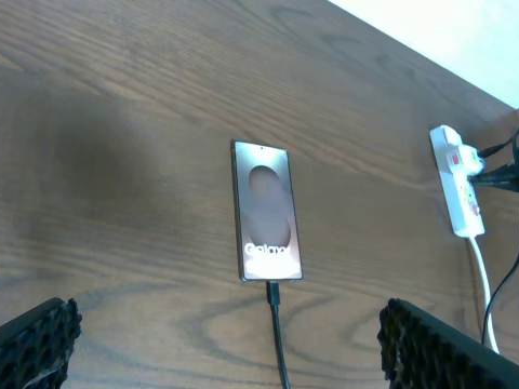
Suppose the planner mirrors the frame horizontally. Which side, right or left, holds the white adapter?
left
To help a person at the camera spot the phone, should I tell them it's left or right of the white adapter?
left
